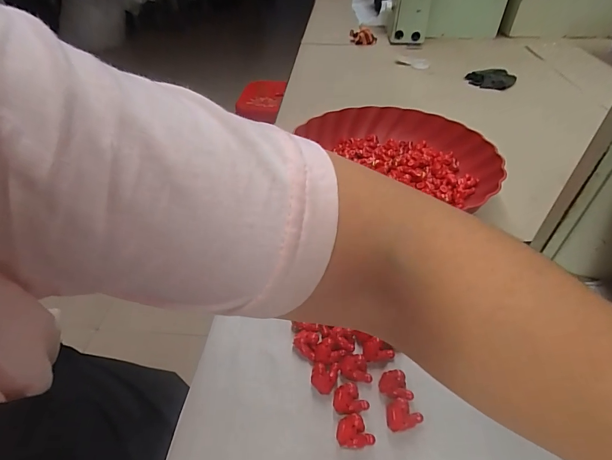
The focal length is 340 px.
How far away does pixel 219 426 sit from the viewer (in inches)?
9.01

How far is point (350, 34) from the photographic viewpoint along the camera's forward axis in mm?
932

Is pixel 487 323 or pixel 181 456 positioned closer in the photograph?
pixel 487 323

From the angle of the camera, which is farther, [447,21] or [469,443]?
[447,21]

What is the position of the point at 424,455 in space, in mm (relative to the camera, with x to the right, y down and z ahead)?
(76, 144, 220)

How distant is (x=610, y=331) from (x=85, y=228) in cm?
18.4

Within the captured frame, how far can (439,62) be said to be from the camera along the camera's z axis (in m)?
0.767

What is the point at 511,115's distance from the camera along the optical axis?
0.675 m

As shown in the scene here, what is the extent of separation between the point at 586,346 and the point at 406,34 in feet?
3.087

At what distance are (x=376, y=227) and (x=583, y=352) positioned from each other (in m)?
0.086

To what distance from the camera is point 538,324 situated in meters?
0.126

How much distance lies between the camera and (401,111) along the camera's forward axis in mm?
495

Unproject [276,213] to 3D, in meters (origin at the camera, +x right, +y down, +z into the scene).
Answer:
(-0.011, -0.006, 0.122)

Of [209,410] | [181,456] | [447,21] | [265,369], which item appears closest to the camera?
[181,456]

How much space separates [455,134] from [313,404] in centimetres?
38.1

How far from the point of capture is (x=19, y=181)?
0.095 meters

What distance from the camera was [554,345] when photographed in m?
0.126

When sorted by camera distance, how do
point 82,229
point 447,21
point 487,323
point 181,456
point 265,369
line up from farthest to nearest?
point 447,21
point 265,369
point 181,456
point 487,323
point 82,229

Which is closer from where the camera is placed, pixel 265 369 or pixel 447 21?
pixel 265 369

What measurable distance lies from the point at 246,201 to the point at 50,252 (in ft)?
0.211

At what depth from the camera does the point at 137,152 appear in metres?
0.106

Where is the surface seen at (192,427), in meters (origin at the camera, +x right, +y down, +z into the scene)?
(-0.075, 0.130, 0.227)

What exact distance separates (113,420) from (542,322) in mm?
309
